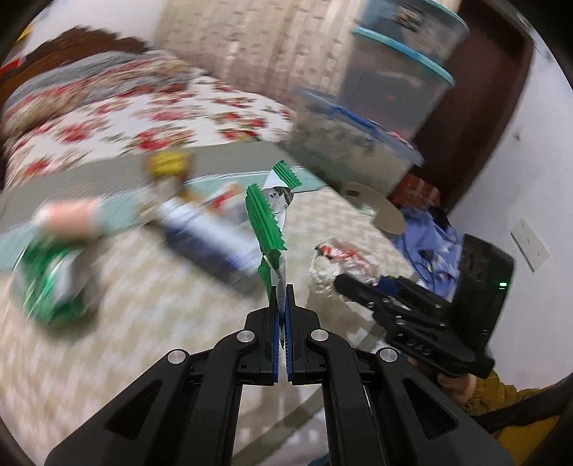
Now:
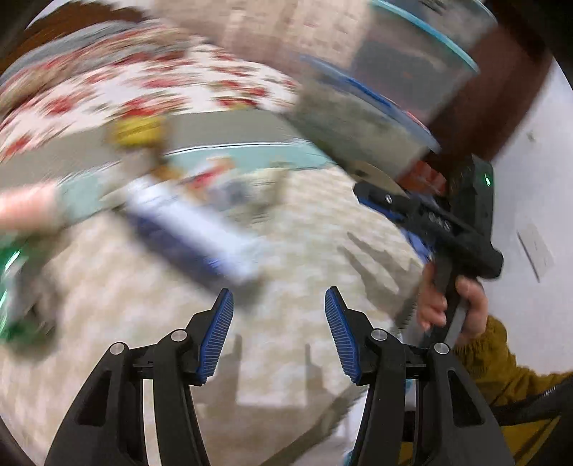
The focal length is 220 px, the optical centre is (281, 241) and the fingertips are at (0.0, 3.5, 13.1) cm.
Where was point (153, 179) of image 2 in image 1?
[180, 200]
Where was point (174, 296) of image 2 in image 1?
[199, 289]
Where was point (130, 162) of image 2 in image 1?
[160, 187]
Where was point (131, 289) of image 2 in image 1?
[164, 283]
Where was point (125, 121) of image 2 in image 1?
[158, 158]
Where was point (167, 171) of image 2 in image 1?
[189, 194]
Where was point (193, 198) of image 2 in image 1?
[214, 214]
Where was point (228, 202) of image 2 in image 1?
[239, 218]
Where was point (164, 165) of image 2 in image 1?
[186, 190]
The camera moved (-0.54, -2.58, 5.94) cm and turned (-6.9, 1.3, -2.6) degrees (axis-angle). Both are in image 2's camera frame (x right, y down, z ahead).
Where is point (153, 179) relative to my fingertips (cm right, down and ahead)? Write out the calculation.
Match in image 1: (180, 200)
Lens distortion: too large to triangulate
Estimated depth ≈ 18.2 cm
Right of the camera ≈ -12.3 cm
Down from the camera ≈ -6.0 cm
From the fingertips = (right, down, depth) − fingertips = (-12.3, -6.0, 18.2) − (0.0, 3.5, 13.1) = (-12.3, -9.5, 5.1) cm
Between the fingers? no
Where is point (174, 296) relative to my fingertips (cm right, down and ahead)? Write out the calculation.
Match in image 1: (199, 289)
Lens distortion: too large to triangulate
Estimated depth ≈ 16.2 cm
Right of the camera ≈ -8.7 cm
Down from the camera ≈ 4.6 cm
From the fingertips = (right, down, depth) − fingertips = (-8.7, 4.6, 16.2) − (0.0, 3.5, 13.1) = (-8.7, 1.1, 3.1) cm
Between the fingers? no
